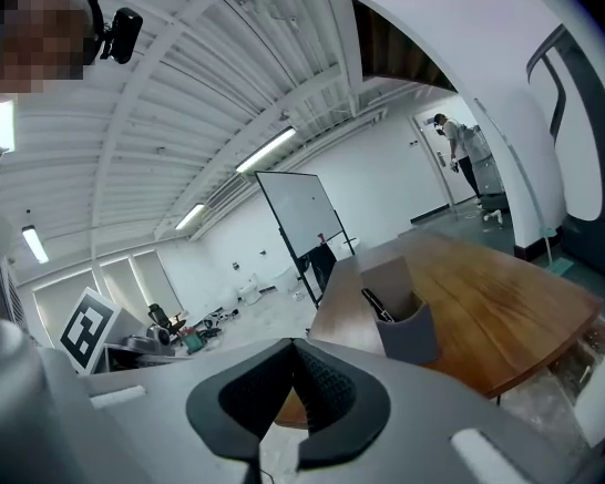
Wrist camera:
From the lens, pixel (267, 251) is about 3859 millimeters away.
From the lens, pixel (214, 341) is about 2428 millimeters away.
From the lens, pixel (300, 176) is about 1901 millimeters away.
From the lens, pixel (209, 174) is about 2465 millimeters away.
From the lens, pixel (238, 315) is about 3402 millimeters away.
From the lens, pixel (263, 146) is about 2307 millimeters away.
